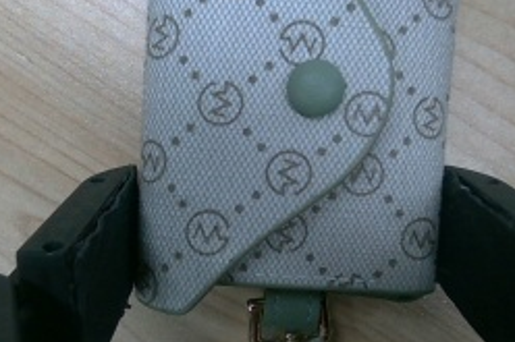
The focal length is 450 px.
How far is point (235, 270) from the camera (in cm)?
7.9
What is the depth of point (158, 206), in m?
0.077
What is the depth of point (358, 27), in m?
0.069
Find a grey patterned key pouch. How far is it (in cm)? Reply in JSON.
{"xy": [302, 5], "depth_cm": 6.9}
